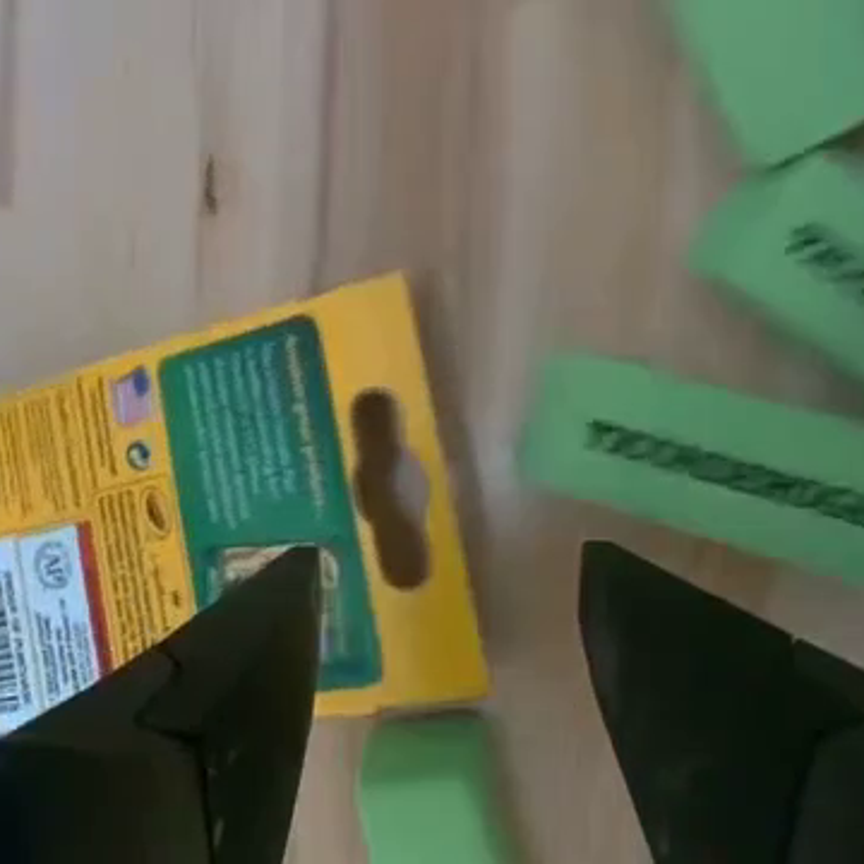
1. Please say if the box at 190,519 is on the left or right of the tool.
left
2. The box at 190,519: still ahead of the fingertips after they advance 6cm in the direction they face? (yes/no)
no
